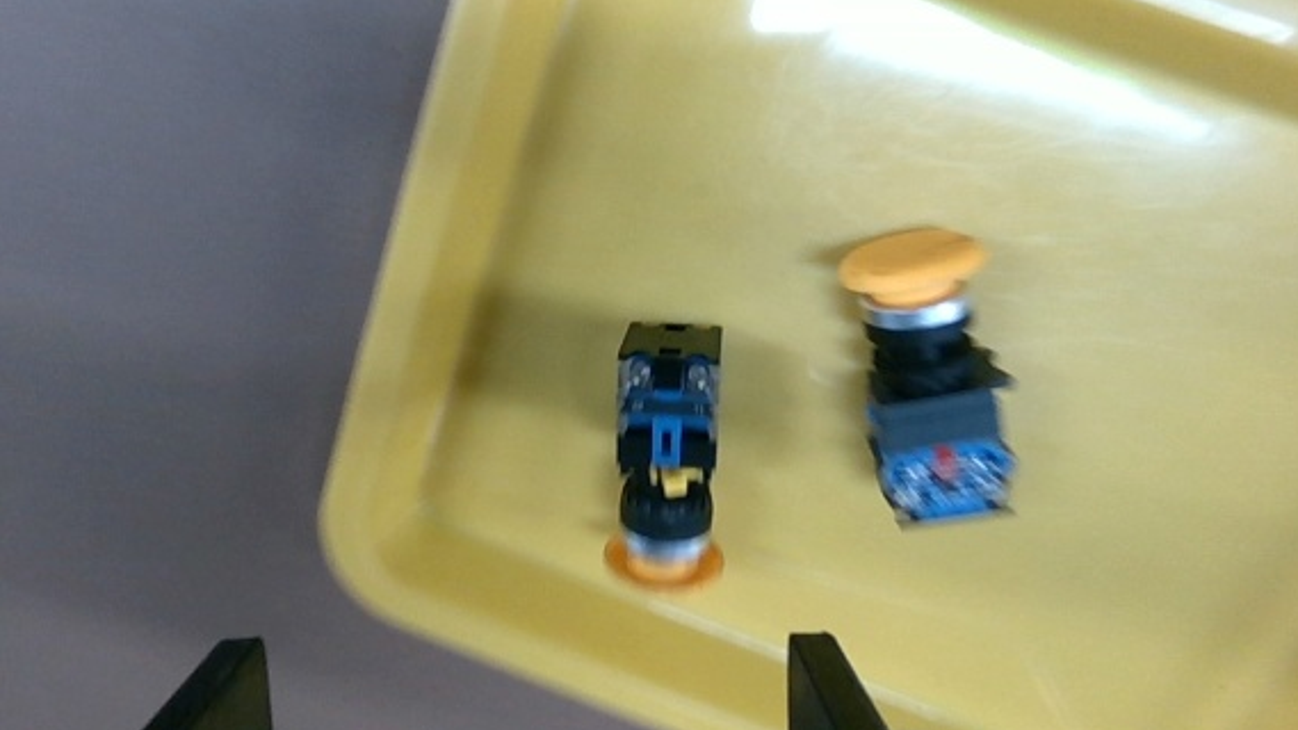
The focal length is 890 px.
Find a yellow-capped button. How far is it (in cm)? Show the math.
Pixel: (913, 268)
Opposite edges: (840, 268), (979, 268)
Span in the image = 979 - 840 = 139 px
Actual span ≈ 3.8 cm
Depth = focal length * actual span / span in the image = 890 * 3.8 / 139 = 24.3 cm
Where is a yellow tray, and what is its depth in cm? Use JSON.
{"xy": [756, 37], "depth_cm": 25.0}
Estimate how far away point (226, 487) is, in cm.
32.8
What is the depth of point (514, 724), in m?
0.337
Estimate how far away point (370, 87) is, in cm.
27.4
